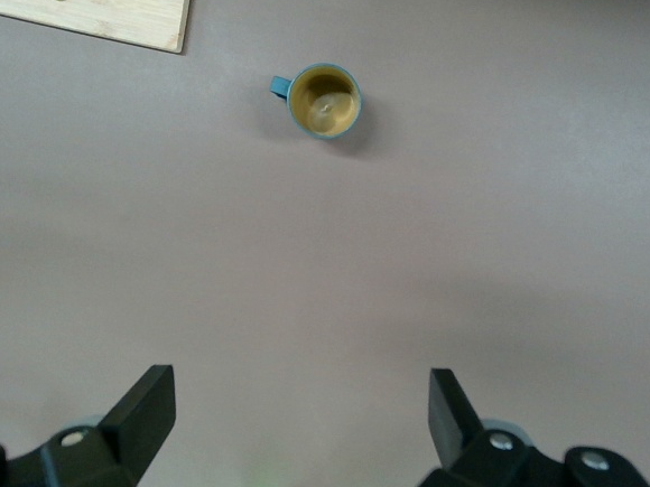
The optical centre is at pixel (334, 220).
Question: Vector, fingertips to the handle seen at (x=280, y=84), camera axes x right, y down, z forward, m.
Answer: (-0.051, -0.215, 0.331)

Question: I'm trying to figure out where the cup is compared to the tips of the gripper fingers. Can you give me x, y, z in m? The axes follow the camera: x right, y down, z forward.
Answer: (-0.003, -0.215, 0.387)

